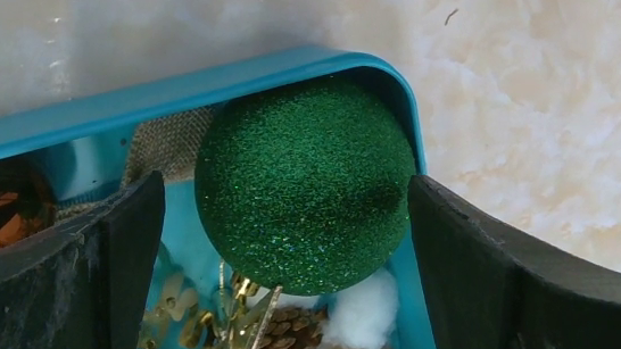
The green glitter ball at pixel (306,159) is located 0.010m from the end effector's fingertips.
